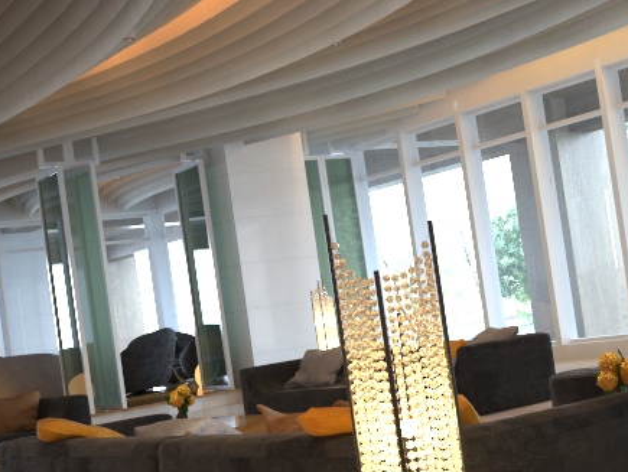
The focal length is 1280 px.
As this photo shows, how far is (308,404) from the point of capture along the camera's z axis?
12.2 m

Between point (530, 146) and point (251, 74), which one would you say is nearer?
point (251, 74)

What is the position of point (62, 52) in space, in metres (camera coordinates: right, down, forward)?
(-2.23, -1.65, 12.00)

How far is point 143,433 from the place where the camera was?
567cm

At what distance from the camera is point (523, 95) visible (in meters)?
16.3

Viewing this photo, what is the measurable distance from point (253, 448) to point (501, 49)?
1046cm

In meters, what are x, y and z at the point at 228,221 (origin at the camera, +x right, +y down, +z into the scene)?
(-1.14, -0.20, 17.95)

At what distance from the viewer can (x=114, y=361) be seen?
55.8 feet

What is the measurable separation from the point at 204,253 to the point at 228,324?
1041 millimetres

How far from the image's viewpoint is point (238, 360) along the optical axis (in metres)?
18.0

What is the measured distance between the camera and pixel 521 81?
53.5ft

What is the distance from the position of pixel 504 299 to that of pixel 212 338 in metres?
4.11

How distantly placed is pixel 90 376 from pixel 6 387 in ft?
8.82

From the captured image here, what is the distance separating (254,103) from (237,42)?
3.08m

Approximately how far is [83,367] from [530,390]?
26.0 ft

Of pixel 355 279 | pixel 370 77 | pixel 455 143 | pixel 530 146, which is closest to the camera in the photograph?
pixel 355 279

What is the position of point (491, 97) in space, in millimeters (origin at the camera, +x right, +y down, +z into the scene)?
(2342, -1837, 16817)

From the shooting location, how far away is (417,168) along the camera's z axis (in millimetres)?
18646

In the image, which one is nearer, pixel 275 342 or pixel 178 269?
pixel 275 342

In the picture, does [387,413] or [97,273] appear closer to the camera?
[387,413]

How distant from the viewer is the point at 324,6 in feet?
37.5

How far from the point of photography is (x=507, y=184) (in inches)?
670

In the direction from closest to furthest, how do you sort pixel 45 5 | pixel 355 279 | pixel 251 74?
pixel 355 279 → pixel 45 5 → pixel 251 74
